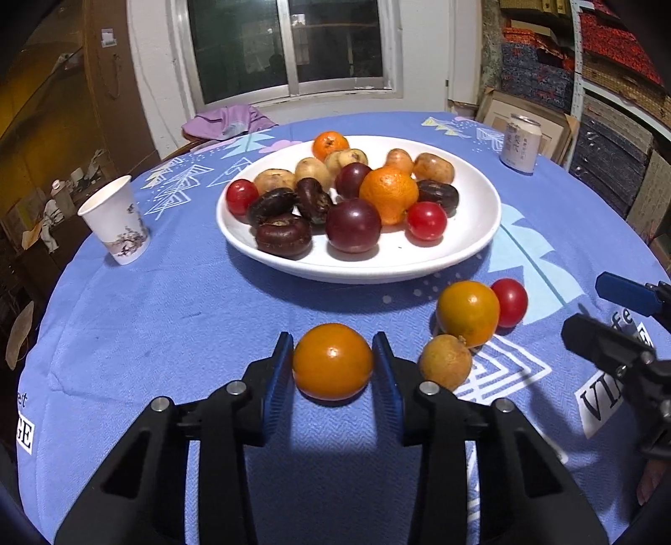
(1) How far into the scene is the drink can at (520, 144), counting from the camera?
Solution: Around 28 centimetres
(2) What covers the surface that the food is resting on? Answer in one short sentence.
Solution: It is covered by a blue cloth with printed patterns and lettering.
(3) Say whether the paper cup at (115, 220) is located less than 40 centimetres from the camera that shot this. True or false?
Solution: True
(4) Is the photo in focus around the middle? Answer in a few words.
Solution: Yes, fairly sharp
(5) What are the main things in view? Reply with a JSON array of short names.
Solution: ["white plate", "orange fruits", "small red fruits", "dark purple fruits", "dark brown wrinkled items", "small tan fruits", "paper cup", "can", "purple cloth", "window", "black gripper"]
